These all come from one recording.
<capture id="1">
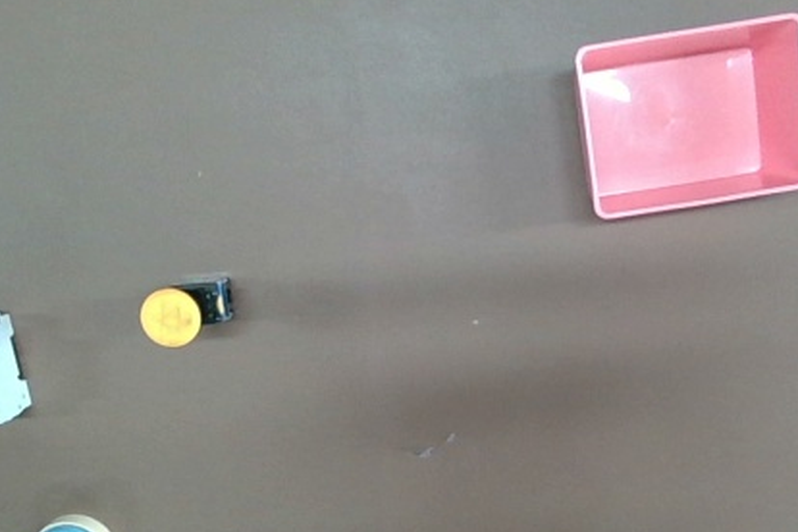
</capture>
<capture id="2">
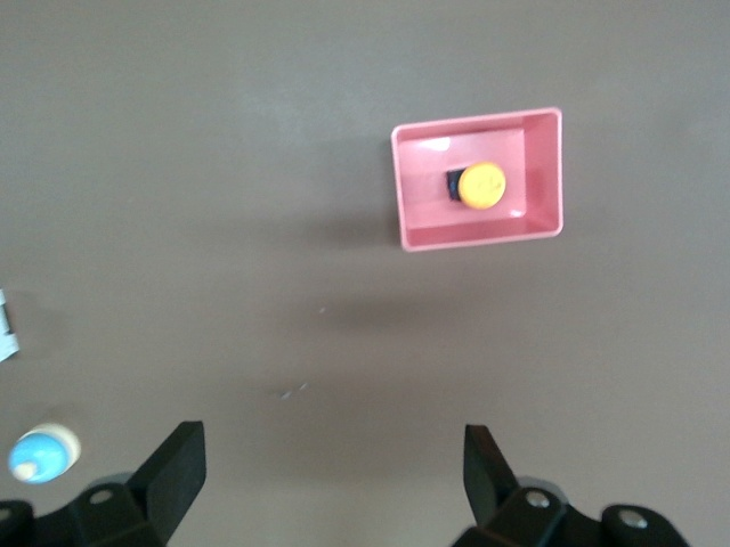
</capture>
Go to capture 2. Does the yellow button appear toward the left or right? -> right
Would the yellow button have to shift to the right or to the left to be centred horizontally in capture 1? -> right
